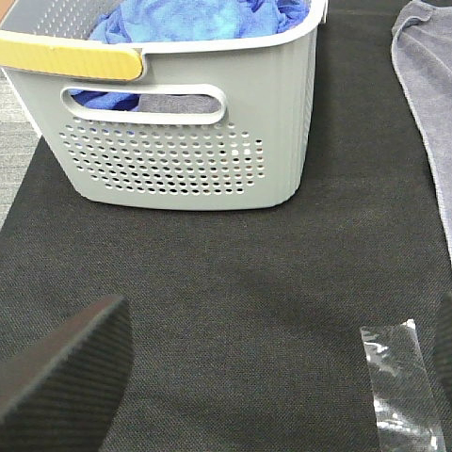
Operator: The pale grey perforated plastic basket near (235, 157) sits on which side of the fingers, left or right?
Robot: left
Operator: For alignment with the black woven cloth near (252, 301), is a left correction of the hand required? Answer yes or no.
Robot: yes
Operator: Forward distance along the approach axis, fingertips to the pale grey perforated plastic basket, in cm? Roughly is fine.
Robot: around 28 cm
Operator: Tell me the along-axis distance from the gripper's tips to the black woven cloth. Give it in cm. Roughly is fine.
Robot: around 24 cm
